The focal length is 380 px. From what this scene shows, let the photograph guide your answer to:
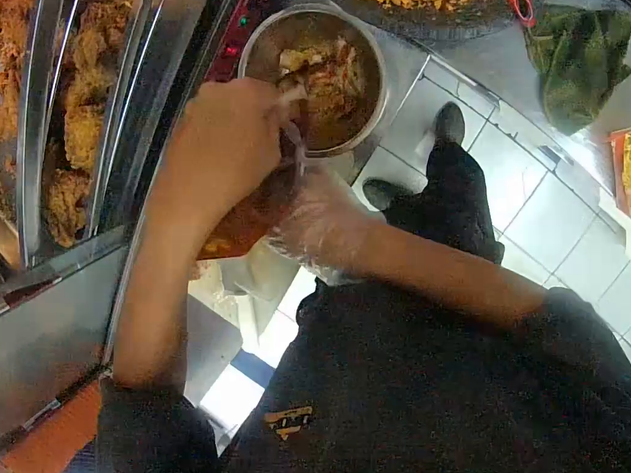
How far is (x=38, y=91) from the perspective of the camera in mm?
260

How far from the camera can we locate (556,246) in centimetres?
124.1

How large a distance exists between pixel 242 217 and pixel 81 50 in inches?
10.11

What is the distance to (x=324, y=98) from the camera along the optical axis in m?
0.432

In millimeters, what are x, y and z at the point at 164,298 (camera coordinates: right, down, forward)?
(-107, 46, 254)

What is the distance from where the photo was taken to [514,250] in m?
1.292

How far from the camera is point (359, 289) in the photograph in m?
0.319

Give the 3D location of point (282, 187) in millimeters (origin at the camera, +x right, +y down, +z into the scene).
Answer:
(-27, -39, 300)

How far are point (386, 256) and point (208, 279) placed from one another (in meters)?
0.411

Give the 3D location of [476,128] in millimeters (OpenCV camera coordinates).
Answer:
(558, -352, 1163)

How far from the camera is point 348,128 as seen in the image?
46.3 cm

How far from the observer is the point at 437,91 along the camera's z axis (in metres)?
1.164

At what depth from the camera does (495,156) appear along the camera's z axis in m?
1.175

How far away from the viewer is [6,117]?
30.8 centimetres
